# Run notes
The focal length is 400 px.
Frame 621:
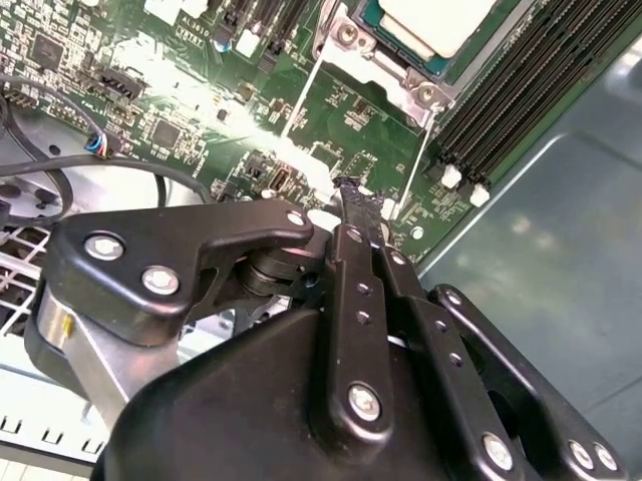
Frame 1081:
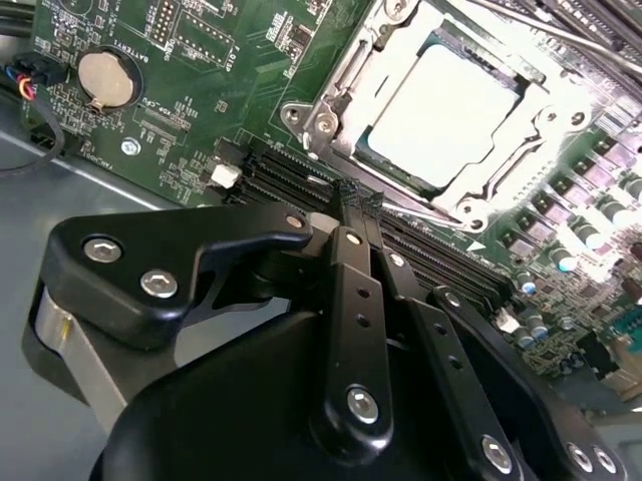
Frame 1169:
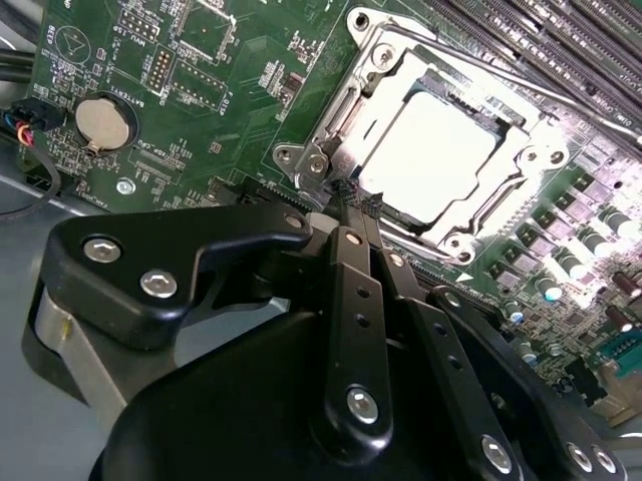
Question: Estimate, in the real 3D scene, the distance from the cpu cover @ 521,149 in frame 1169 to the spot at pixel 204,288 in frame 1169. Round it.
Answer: 13 cm

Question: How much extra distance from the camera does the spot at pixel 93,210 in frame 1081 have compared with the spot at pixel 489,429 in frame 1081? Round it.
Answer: 9 cm

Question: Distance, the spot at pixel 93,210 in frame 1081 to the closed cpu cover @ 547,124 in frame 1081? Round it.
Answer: 18 cm

